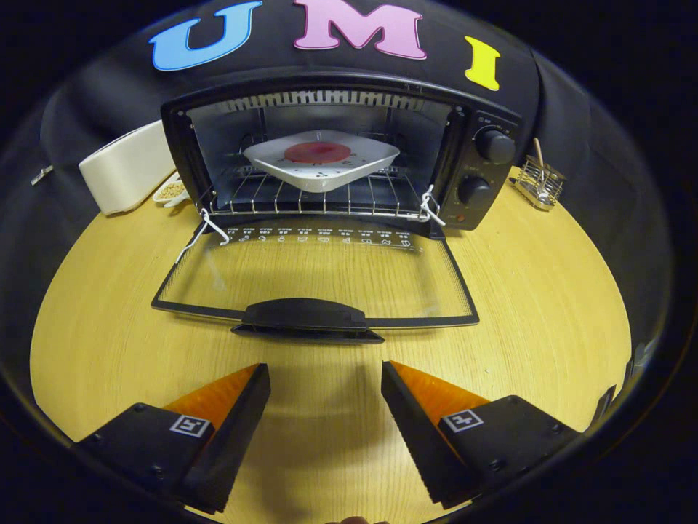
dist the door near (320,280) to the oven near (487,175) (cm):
20.7
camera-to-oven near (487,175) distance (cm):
19.5
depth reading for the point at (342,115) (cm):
28.2
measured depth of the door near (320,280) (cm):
22.0
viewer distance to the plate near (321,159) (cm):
23.1
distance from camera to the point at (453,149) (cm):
18.0
